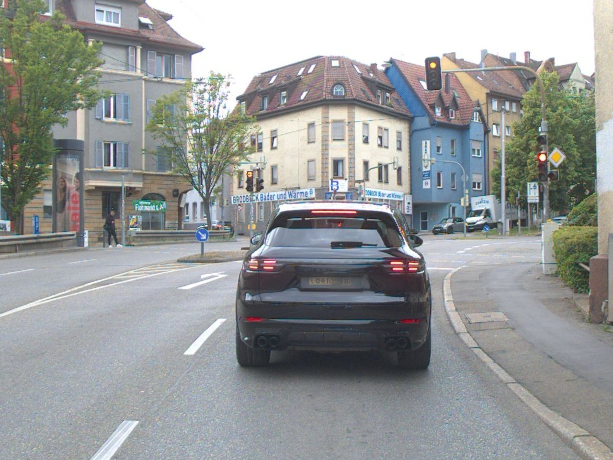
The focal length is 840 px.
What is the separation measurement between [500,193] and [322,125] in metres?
16.5

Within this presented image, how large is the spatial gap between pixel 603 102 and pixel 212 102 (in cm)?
4612

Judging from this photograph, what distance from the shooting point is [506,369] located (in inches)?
338

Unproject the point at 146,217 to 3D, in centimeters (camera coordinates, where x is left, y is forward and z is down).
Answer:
(1167, 6184, -85)

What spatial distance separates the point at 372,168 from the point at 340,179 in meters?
3.52

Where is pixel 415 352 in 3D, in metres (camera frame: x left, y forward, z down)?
(-1.00, 7.82, 1.09)

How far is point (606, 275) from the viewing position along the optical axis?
1109cm

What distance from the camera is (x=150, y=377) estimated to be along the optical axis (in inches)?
321

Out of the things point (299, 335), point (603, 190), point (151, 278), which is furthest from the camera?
point (151, 278)

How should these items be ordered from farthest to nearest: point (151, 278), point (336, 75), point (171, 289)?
point (336, 75)
point (151, 278)
point (171, 289)

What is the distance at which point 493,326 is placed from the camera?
447 inches

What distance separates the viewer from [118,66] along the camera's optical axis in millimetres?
59886

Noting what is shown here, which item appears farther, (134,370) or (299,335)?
(134,370)

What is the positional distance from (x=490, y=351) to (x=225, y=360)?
3062 millimetres

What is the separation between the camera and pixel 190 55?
6370 centimetres

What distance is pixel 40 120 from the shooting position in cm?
3367

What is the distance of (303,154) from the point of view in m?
76.4

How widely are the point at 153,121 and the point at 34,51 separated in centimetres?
2430

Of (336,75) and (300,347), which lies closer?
(300,347)

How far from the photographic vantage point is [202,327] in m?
11.5

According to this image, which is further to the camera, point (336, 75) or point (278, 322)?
point (336, 75)

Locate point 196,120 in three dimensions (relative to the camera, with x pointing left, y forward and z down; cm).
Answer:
(707, 5431, -673)

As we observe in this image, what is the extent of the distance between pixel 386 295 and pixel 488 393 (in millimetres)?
1282
